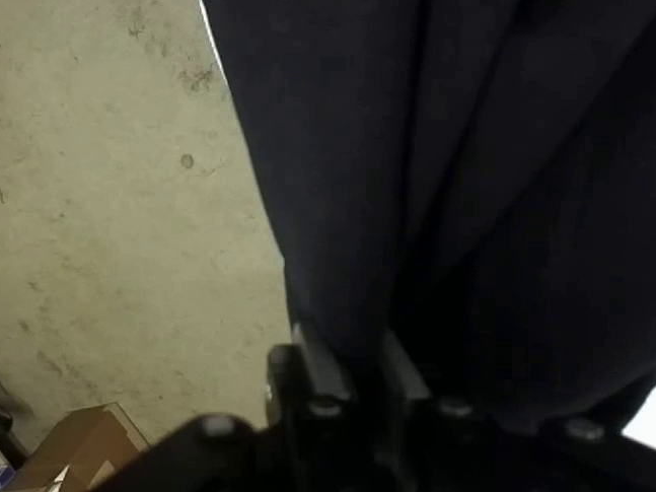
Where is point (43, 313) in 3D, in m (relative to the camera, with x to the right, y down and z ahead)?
(-0.859, 0.203, 2.142)

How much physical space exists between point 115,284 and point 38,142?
0.440 meters

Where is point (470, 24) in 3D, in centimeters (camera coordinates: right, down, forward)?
(3.2, -5.1, 18.4)

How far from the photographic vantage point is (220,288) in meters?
1.862

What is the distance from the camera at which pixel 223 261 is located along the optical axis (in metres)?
1.798

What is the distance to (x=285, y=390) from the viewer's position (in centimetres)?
14.7

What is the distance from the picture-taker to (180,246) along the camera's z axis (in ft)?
5.946

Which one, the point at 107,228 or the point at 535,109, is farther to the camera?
the point at 107,228

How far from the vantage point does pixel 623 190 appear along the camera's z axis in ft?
0.664

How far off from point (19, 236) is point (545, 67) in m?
1.994

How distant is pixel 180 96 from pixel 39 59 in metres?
0.351

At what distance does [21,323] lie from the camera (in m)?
2.203

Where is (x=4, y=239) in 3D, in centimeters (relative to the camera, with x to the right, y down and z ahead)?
(-91.0, -2.1, 199.3)

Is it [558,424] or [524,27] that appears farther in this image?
[524,27]

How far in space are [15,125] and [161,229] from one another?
437 mm

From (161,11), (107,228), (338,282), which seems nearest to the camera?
(338,282)

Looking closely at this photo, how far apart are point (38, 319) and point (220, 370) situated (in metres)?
0.606

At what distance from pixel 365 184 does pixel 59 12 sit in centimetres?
153.4

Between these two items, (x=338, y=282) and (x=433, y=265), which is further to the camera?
(x=433, y=265)

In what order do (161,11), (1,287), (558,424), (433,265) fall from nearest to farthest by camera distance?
(558,424)
(433,265)
(161,11)
(1,287)

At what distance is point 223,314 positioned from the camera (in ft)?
6.297

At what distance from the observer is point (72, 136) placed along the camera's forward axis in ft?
5.586

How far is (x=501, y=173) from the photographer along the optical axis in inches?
7.74
